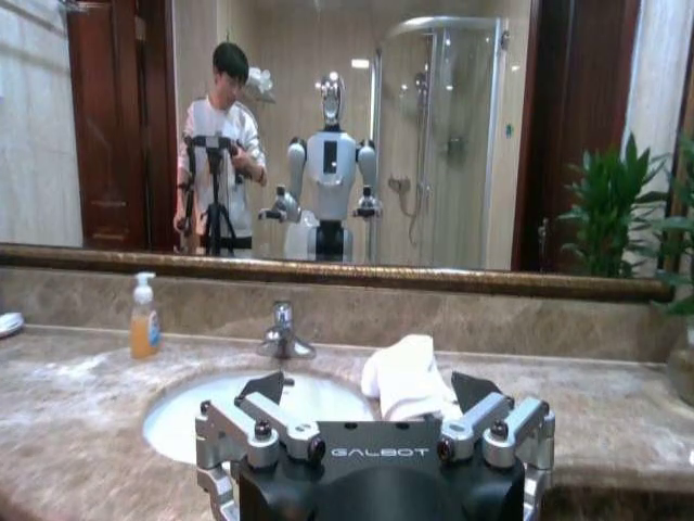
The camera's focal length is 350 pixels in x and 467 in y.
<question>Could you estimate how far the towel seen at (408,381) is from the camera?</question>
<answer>Approximately 61.2cm.</answer>
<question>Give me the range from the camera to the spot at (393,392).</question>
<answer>Approximately 59.9cm.</answer>
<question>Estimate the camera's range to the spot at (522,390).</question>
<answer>Approximately 66.0cm.</answer>
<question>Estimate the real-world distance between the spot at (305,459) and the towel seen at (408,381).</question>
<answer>Approximately 51.7cm.</answer>
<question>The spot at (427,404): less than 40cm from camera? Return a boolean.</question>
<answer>False</answer>
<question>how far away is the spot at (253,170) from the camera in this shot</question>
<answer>Approximately 181.3cm.</answer>
